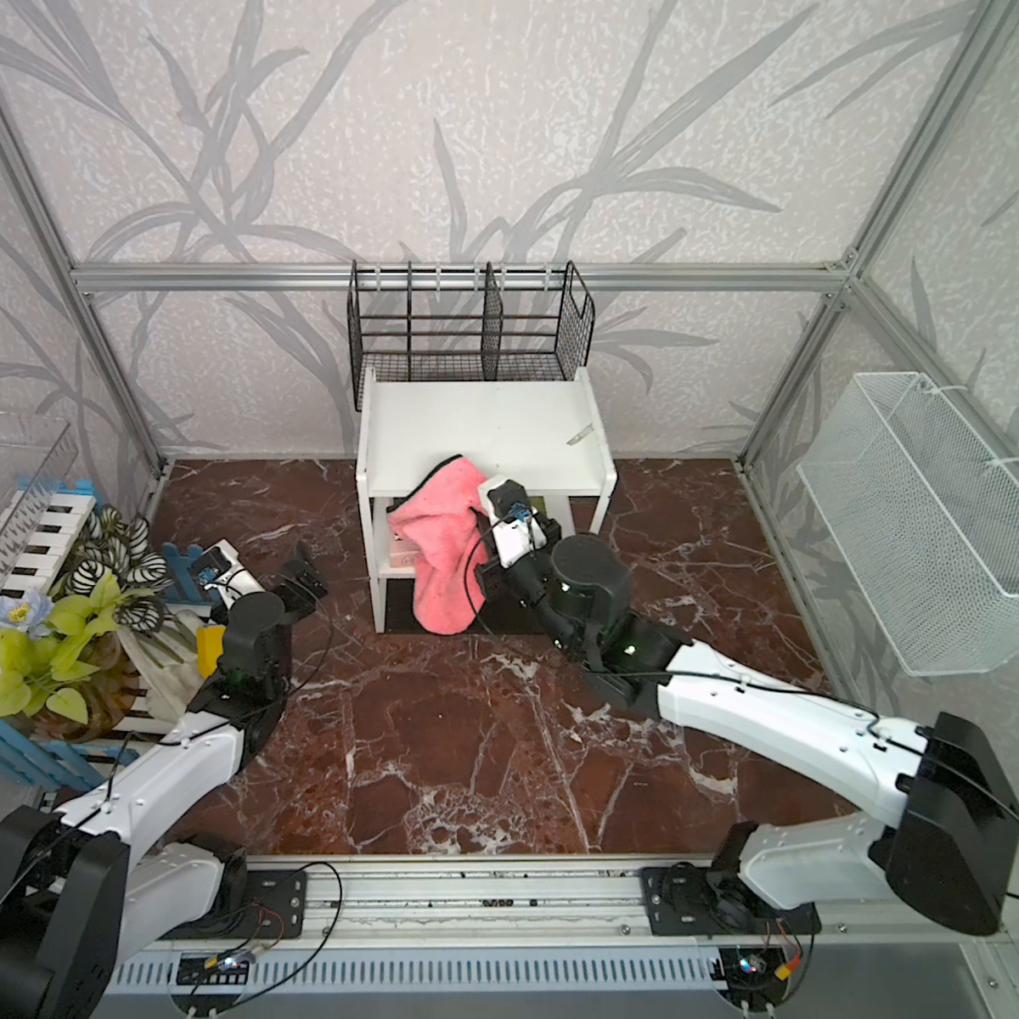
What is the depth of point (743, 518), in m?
1.153
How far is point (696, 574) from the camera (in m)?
1.067
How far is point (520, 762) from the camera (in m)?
0.864
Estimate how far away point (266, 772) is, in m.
0.856
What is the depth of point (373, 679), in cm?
94.4
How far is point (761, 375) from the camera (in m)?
1.137
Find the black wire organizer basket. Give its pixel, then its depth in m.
(509, 318), 1.041 m
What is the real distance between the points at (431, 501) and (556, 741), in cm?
42.0
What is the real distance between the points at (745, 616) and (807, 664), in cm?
10.7
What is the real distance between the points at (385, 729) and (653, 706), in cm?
44.9
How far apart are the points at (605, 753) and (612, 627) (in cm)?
40.1
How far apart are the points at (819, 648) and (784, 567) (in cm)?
15.1
